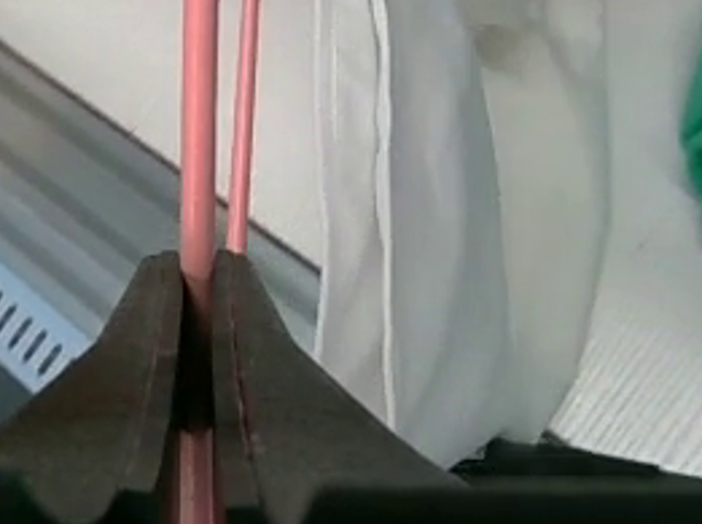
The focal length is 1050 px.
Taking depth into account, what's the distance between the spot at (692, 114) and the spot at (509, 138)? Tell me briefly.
It comes to 78 millimeters.

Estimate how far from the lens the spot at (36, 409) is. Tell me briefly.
Roughly 87 millimeters from the viewpoint.

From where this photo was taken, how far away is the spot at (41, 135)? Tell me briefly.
540 millimeters.

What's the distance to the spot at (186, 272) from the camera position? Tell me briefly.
It's 130 millimeters away.

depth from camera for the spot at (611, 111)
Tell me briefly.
Approximately 495 millimeters.

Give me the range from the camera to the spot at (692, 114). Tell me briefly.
470 millimeters.

